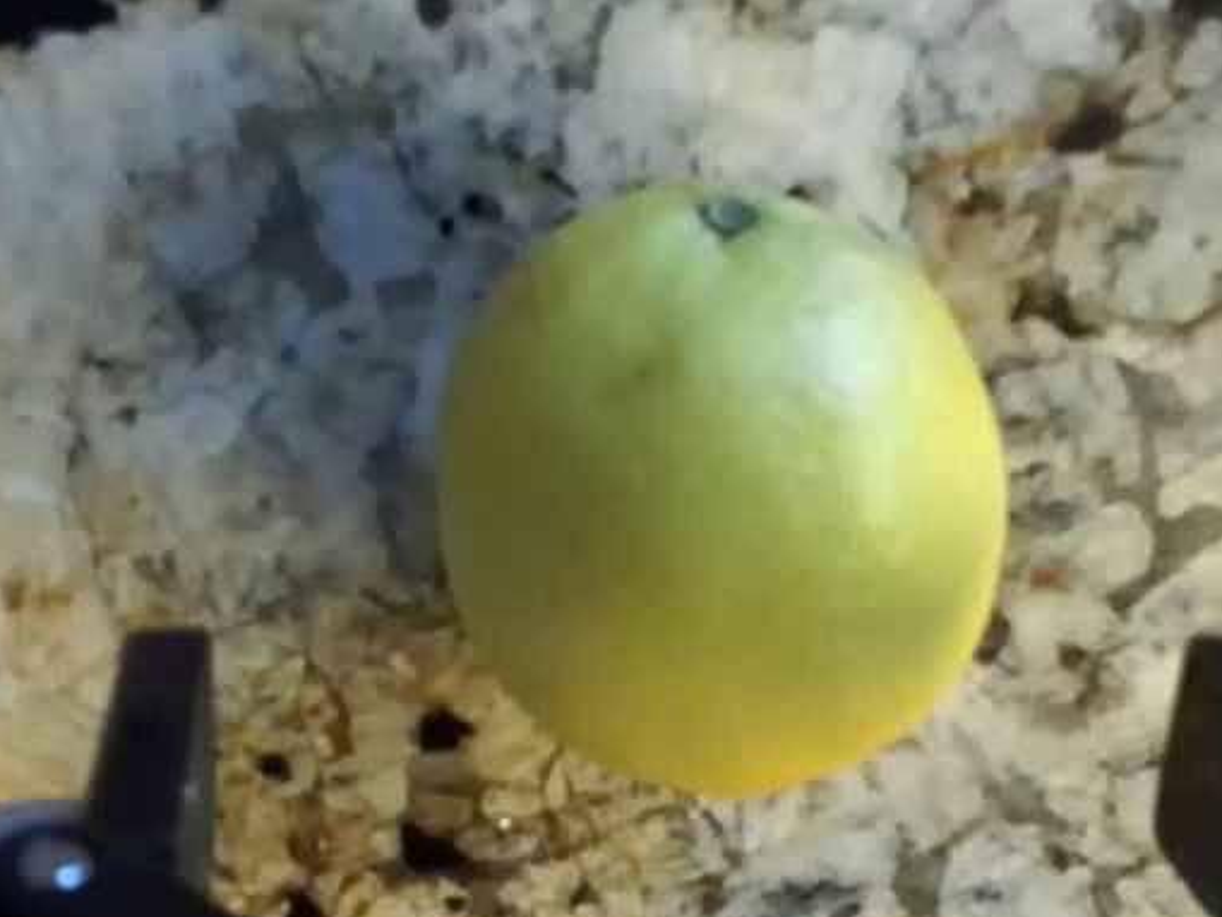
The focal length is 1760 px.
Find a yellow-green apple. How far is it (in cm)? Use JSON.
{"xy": [721, 490], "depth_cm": 16.0}
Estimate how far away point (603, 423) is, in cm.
16.3
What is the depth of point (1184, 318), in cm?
20.7
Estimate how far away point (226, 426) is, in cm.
21.7
